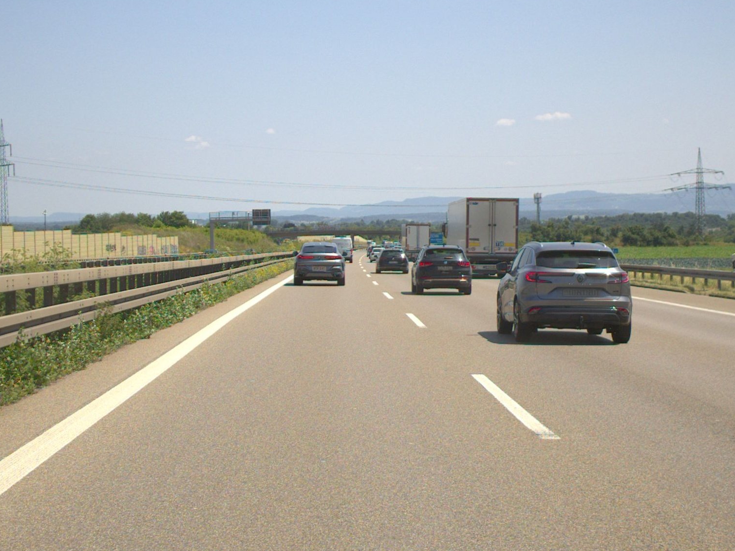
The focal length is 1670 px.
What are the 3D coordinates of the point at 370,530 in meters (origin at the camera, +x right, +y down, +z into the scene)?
(0.02, 1.35, 8.88)

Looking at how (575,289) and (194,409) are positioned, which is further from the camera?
(575,289)

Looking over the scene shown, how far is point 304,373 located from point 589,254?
268 inches

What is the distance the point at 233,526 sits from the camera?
895cm

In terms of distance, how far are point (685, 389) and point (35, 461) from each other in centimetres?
833

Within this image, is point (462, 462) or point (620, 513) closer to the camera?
point (620, 513)

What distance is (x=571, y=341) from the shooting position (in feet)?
85.7

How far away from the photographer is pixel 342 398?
16234mm

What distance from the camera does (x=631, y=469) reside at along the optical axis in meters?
11.4

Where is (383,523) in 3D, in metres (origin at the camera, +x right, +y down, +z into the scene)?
(0.09, 1.34, 9.09)

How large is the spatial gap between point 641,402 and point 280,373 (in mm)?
4712

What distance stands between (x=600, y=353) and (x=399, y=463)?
40.3ft

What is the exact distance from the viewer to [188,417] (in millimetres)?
14459

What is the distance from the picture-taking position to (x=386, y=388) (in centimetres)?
1741

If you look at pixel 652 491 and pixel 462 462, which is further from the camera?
pixel 462 462

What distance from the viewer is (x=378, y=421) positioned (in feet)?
47.0

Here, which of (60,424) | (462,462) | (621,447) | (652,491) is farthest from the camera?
(60,424)

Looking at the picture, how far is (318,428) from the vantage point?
13.7 meters

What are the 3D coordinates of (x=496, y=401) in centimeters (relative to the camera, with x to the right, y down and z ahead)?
(125, 122, 1621)

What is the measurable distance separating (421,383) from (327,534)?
31.3ft

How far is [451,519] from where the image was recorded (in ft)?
30.6

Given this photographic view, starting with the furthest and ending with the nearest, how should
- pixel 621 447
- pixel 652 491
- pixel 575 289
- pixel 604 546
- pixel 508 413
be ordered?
pixel 575 289
pixel 508 413
pixel 621 447
pixel 652 491
pixel 604 546

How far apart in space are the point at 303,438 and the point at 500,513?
3.72m
